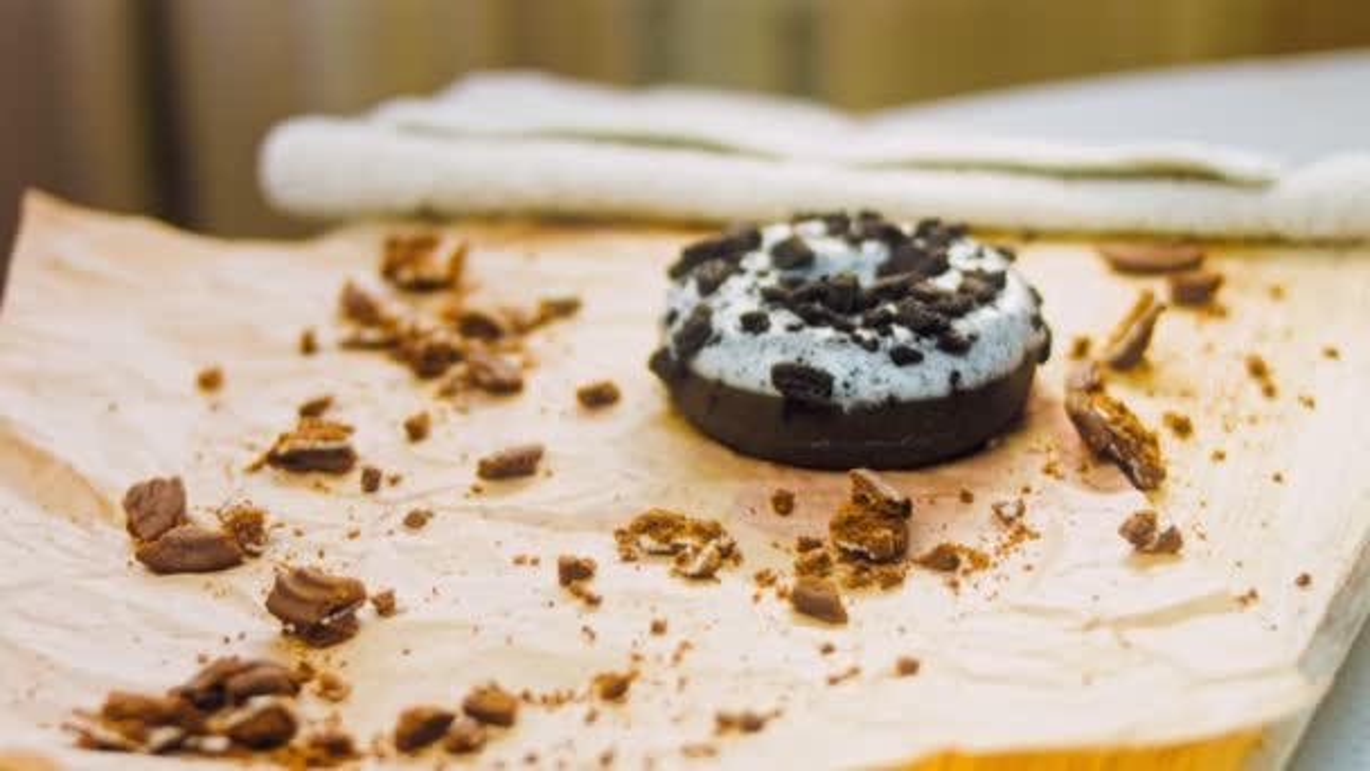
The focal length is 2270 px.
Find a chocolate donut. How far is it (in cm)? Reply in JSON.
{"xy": [848, 339], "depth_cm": 48.8}
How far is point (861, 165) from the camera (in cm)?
62.6
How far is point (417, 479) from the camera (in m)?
0.494
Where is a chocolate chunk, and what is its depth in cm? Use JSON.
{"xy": [1114, 429], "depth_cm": 48.7}
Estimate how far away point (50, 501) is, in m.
0.481
